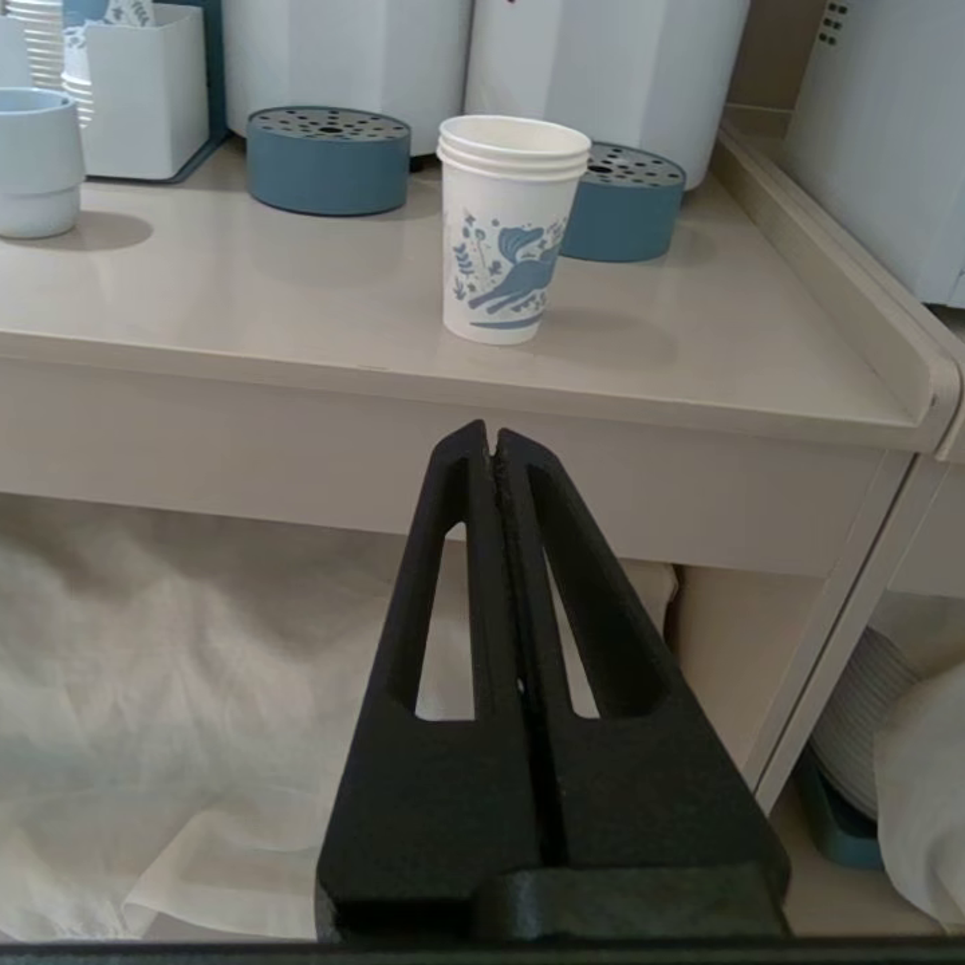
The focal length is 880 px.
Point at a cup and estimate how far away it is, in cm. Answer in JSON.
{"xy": [14, 129], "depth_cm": 49.0}
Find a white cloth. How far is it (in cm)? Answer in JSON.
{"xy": [114, 654], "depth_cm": 71.1}
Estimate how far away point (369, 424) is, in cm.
44.4
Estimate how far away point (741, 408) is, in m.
0.423
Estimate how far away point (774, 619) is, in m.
0.555
